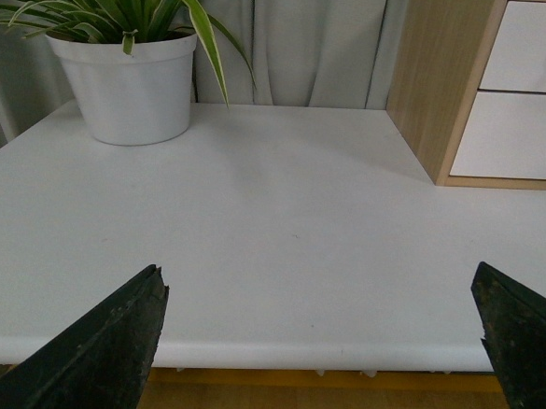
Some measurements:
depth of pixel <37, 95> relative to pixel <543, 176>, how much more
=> 206 mm.
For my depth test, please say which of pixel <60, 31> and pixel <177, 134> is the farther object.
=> Pixel <177, 134>.
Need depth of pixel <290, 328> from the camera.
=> 265 mm.
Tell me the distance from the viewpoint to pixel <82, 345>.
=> 68 mm.
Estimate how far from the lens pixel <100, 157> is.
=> 483 mm.
